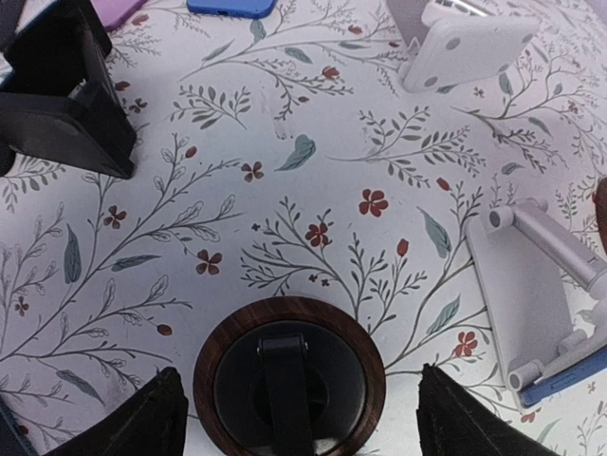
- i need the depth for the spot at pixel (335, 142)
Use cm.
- 18.3 cm
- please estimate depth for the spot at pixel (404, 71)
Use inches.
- 7.9 in
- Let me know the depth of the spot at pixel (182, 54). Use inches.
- 7.8 in
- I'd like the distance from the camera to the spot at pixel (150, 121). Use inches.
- 7.1 in
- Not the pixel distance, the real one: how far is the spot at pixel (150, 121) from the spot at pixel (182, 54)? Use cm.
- 5.8 cm
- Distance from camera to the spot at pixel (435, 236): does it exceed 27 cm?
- No
